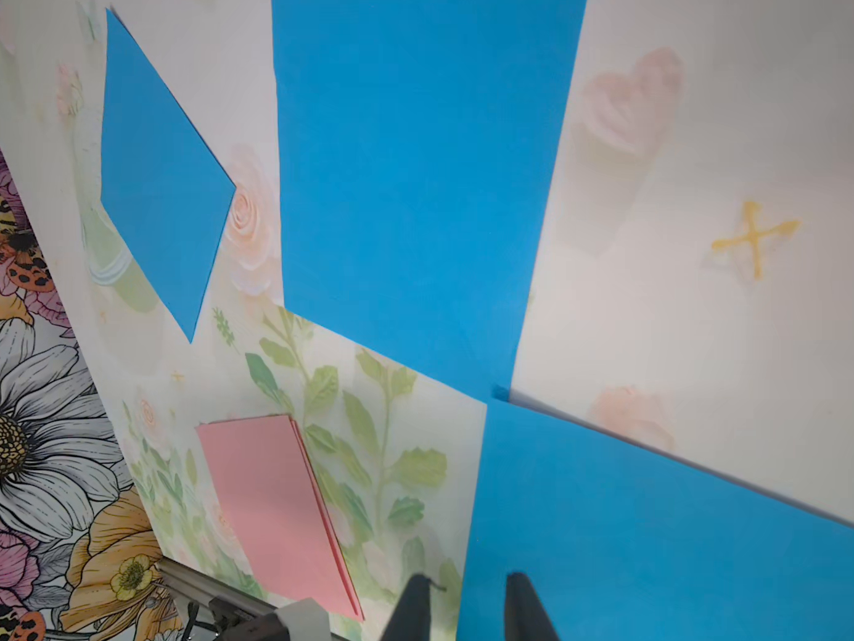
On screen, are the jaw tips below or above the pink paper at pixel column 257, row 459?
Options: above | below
below
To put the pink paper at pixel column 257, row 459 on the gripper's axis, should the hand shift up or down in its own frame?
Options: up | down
down
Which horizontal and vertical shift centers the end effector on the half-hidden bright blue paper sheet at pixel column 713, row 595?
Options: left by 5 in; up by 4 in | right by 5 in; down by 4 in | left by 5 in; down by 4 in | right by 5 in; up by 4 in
right by 5 in; down by 4 in
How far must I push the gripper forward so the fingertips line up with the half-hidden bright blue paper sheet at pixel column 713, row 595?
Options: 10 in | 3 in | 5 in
3 in
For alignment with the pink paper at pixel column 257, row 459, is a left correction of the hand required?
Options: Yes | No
Yes
